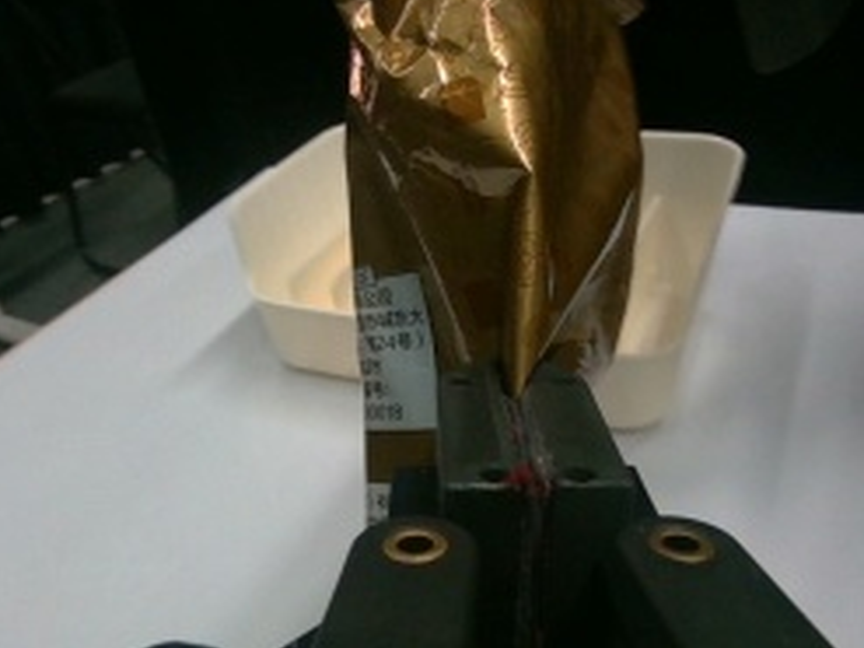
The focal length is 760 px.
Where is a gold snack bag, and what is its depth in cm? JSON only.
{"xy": [491, 127], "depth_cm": 9.7}
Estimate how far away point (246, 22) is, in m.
1.254
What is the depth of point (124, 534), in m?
0.340
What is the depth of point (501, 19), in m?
0.098
